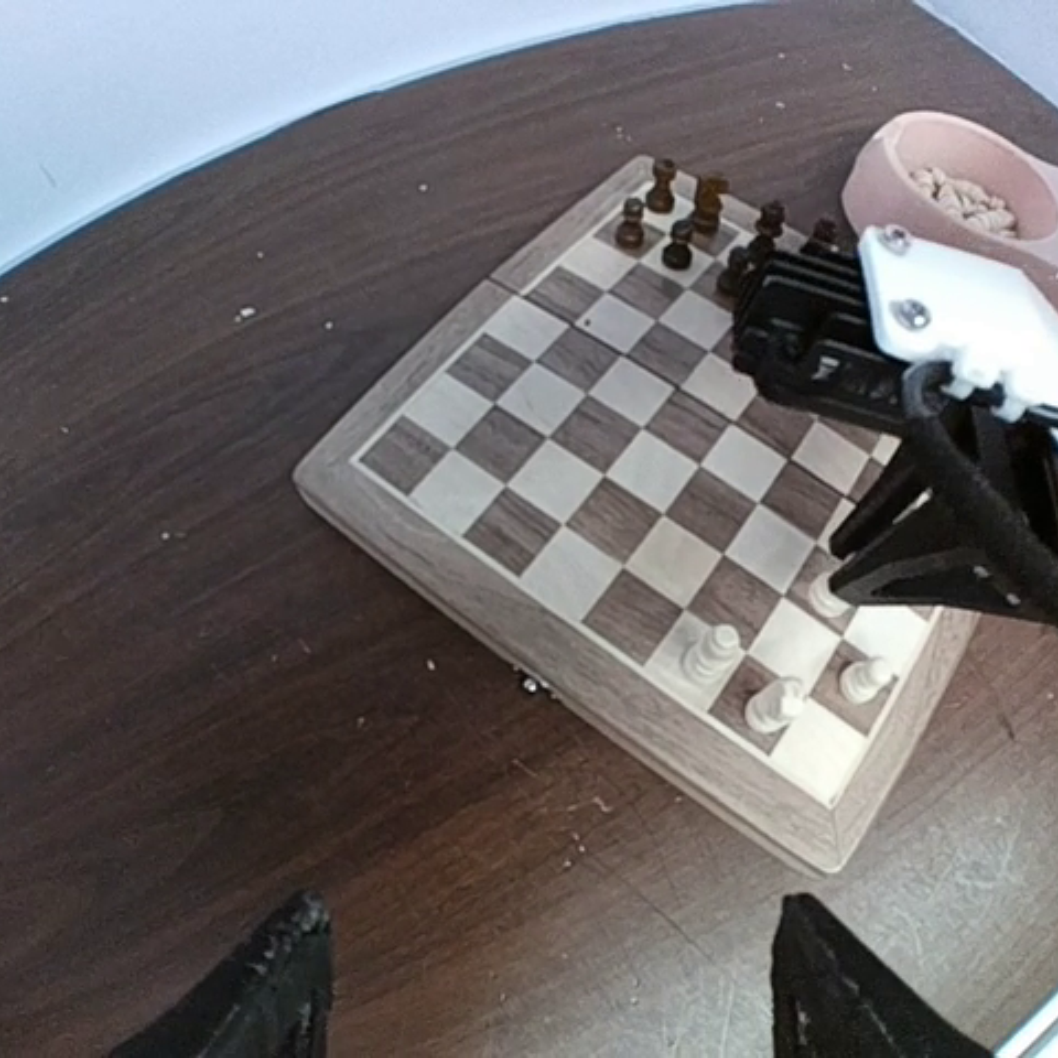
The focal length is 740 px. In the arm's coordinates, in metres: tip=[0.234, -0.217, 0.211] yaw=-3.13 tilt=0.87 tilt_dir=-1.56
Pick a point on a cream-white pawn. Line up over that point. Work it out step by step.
Cream-white pawn: pixel (715, 651)
Spot straight below the gripper: (549, 899)
Gap right in the picture ≈ 0.059 m
Gap up in the picture ≈ 0.089 m
Picture right, in the arm's axes = (cos(yaw), sin(yaw)) = (cos(-3.13), sin(-3.13)) = (-1.000, -0.012)
Picture up, in the arm's axes = (-sin(yaw), cos(yaw)) = (0.012, -1.000)
Move = gap right · picture right + gap up · picture up = 0.059 · (-1.000, -0.012) + 0.089 · (0.012, -1.000) = (-0.058, -0.090) m
Target = tip + move = (0.234, -0.217) + (-0.058, -0.090) = (0.176, -0.307) m
Length of the move = √((-0.058)² + (-0.090)²) = 0.107 m
Lined up before the move (within 0.02 m)? 0.107 ≥ 0.02, so no
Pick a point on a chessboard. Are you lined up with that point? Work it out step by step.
Chessboard: pixel (563, 468)
Spot straight below the gripper: (549, 899)
Gap right in the picture ≈ 0.004 m
Gap up in the picture ≈ 0.178 m
Picture right, in the arm's axes = (cos(yaw), sin(yaw)) = (cos(-3.13), sin(-3.13)) = (-1.000, -0.012)
Picture up, in the arm's axes = (-sin(yaw), cos(yaw)) = (0.012, -1.000)
Move = gap right · picture right + gap up · picture up = 0.004 · (-1.000, -0.012) + 0.178 · (0.012, -1.000) = (-0.002, -0.178) m
Target = tip + move = (0.234, -0.217) + (-0.002, -0.178) = (0.232, -0.395) m
Length of the move = √((-0.002)² + (-0.178)²) = 0.178 m
Lined up (within 0.02 m)? 0.178 ≥ 0.02, so no
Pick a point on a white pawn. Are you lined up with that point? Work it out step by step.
White pawn: pixel (779, 704)
Spot straight below the gripper: (549, 899)
Gap right in the picture ≈ 0.079 m
Gap up in the picture ≈ 0.066 m
Picture right, in the arm's axes = (cos(yaw), sin(yaw)) = (cos(-3.13), sin(-3.13)) = (-1.000, -0.012)
Picture up, in the arm's axes = (-sin(yaw), cos(yaw)) = (0.012, -1.000)
Move = gap right · picture right + gap up · picture up = 0.079 · (-1.000, -0.012) + 0.066 · (0.012, -1.000) = (-0.078, -0.067) m
Target = tip + move = (0.234, -0.217) + (-0.078, -0.067) = (0.156, -0.284) m
Length of the move = √((-0.078)² + (-0.067)²) = 0.103 m
Lined up (within 0.02 m)? 0.103 ≥ 0.02, so no
